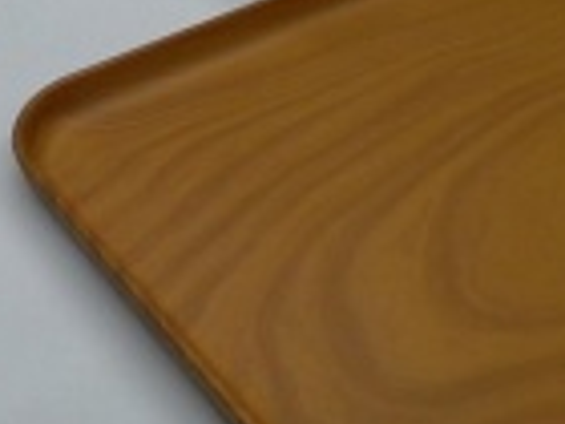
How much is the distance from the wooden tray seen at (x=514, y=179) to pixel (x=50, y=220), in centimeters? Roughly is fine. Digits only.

14

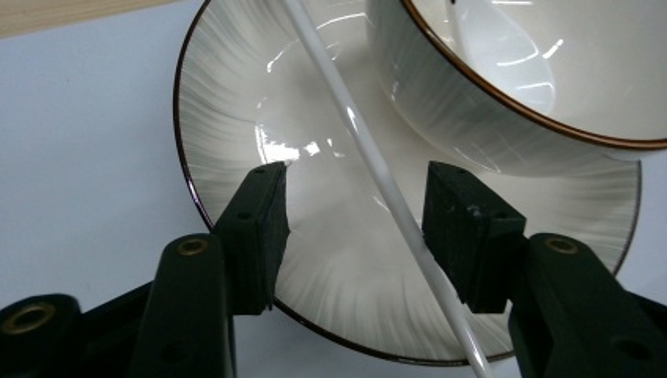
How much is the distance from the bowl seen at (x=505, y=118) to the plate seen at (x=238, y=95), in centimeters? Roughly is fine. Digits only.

10

